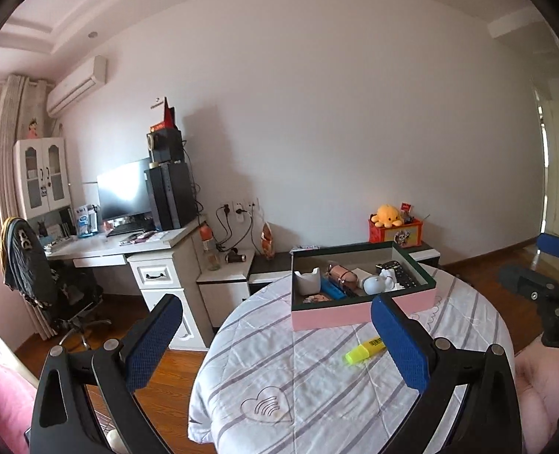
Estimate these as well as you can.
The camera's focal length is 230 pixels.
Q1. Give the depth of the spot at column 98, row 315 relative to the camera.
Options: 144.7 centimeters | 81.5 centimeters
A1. 144.7 centimeters

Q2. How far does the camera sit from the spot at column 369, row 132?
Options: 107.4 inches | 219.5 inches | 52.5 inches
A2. 52.5 inches

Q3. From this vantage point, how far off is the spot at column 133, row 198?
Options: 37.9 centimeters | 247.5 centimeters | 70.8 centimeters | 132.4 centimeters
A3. 132.4 centimeters

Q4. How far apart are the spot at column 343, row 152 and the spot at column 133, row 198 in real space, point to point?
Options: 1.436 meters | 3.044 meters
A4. 1.436 meters

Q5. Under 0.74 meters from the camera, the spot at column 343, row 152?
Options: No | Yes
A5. No

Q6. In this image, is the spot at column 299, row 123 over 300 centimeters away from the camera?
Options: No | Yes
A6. No

